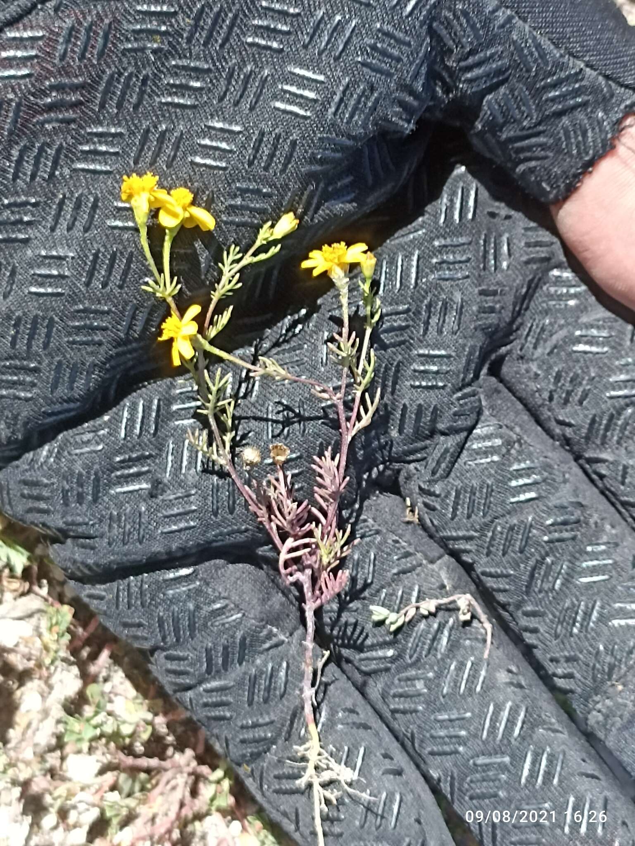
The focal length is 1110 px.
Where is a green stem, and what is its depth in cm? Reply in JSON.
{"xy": [229, 276], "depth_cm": 21.3}
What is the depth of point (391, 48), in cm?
21.0
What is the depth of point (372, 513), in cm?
24.8
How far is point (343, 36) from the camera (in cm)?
20.9
